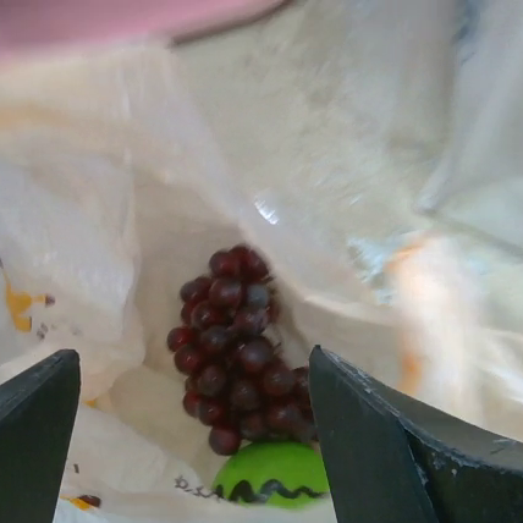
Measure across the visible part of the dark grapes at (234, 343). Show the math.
Actual size ≈ 11.4 cm
Opposite edges: (212, 255), (258, 440)
Size in pixels = √((258 − 212)² + (440 − 255)²) = 191 px
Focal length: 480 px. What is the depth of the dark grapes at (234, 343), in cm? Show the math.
Distance from the camera = focal length × actual size ÷ size in pixels = 480 × 11.4 ÷ 191 = 28.6 cm
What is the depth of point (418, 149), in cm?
34.3
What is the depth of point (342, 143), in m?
0.36
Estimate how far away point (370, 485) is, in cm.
9.8
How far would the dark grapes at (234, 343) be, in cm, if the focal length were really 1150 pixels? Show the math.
Distance from the camera = focal length × actual size ÷ size in pixels = 1150 × 11.4 ÷ 191 = 68.6 cm
